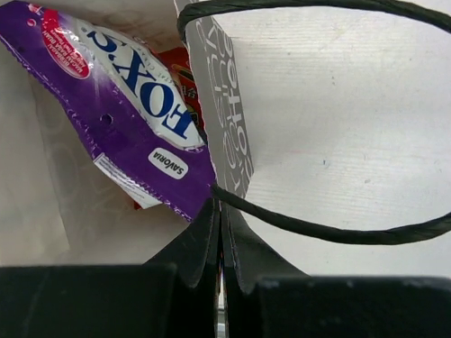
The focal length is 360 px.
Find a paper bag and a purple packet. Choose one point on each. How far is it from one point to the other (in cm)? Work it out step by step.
Paper bag: pixel (22, 181), depth ≈ 21.5 cm
Purple packet: pixel (118, 95), depth ≈ 19.7 cm
Difference in the image plane ≈ 8.1 cm
Depth difference = 21.5 - 19.7 = 1.8 cm
Total distance = √(difference in the image plane² + depth difference²) = √(8.1² + 1.8²) = 8.3 cm
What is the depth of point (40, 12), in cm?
17.5
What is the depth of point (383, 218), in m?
0.333
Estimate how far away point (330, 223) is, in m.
0.342
